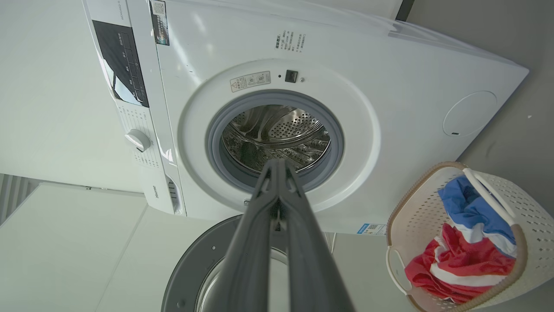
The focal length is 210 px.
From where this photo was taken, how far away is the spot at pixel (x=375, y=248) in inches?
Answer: approximately 35.0 inches
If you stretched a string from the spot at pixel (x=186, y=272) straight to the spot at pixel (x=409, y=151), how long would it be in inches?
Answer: approximately 25.2 inches
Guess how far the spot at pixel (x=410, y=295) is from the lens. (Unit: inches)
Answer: approximately 18.4 inches
